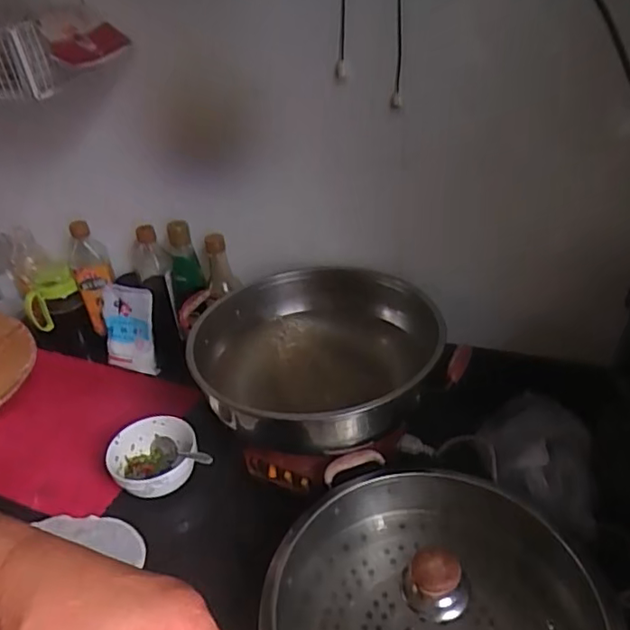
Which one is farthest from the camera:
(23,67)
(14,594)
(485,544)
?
(485,544)

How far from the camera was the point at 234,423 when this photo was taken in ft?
2.38

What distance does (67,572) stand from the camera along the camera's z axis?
281mm

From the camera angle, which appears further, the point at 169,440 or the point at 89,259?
the point at 89,259

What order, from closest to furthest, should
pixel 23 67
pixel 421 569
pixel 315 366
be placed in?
pixel 421 569, pixel 23 67, pixel 315 366

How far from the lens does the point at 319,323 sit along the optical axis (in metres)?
0.85

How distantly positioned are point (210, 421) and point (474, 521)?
0.44 metres

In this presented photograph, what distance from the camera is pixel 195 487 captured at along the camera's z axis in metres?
0.87

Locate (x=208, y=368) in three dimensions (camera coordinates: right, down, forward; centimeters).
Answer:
(-14.5, 7.4, 78.3)

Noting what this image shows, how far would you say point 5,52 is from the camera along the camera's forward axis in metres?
0.65

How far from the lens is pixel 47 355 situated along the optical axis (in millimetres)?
1000

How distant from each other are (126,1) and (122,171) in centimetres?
24.0

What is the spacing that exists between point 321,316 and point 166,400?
312 millimetres

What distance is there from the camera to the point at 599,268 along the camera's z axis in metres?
1.07

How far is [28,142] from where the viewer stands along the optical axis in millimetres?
834

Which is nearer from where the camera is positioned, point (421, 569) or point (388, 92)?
point (421, 569)

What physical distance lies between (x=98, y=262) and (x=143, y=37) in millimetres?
387

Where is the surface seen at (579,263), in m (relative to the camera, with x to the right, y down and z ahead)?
(0.492, -0.097, 1.065)

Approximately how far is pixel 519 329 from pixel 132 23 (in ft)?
2.84

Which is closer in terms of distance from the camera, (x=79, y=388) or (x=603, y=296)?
(x=79, y=388)

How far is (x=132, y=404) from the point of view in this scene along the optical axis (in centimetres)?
93.9

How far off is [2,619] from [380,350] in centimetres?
60.3

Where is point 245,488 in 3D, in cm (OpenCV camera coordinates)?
(-10.4, 26.1, 85.7)
